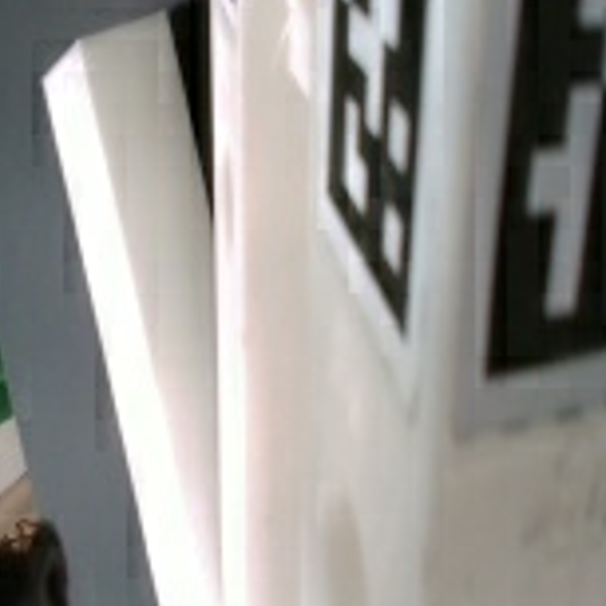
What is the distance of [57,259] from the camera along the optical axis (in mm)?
245

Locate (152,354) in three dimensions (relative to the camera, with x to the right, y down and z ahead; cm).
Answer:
(-4.0, 0.8, 16.7)

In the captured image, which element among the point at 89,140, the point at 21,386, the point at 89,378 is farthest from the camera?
the point at 21,386

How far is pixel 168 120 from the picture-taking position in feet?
0.569

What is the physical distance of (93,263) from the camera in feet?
0.557

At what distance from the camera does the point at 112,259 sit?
0.166 meters

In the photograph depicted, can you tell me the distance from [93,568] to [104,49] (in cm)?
16.0

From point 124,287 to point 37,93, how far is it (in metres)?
0.093

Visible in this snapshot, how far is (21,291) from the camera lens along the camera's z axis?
0.269 m

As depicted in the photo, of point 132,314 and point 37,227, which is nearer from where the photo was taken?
point 132,314

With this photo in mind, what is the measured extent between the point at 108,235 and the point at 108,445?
0.096 meters

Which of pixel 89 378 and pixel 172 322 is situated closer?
pixel 172 322

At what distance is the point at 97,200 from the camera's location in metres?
0.164

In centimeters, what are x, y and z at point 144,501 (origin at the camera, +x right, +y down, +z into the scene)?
(-4.5, 3.1, 17.7)

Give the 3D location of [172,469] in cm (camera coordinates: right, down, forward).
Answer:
(-3.5, 2.5, 17.0)

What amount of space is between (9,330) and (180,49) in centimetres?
15.1

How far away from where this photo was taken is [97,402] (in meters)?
0.246

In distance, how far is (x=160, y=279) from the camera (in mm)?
169

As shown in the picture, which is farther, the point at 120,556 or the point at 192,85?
the point at 120,556

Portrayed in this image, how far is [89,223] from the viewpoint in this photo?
168 mm

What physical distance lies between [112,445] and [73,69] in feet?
0.356

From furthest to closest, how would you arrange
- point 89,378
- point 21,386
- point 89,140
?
point 21,386 > point 89,378 > point 89,140
